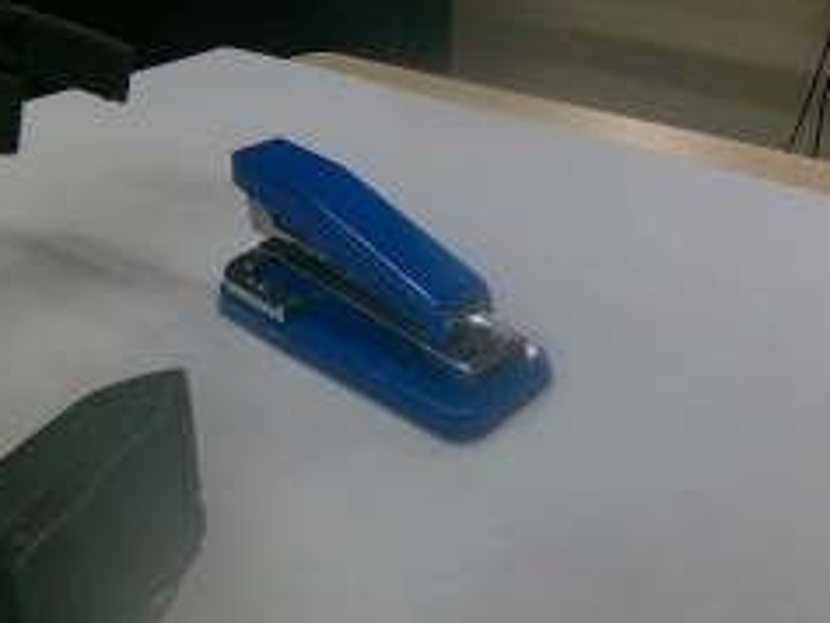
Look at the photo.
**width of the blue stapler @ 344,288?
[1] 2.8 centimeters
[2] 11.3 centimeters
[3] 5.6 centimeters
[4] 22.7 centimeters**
3

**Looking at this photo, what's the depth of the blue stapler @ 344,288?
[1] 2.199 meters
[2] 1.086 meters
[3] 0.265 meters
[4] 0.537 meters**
3

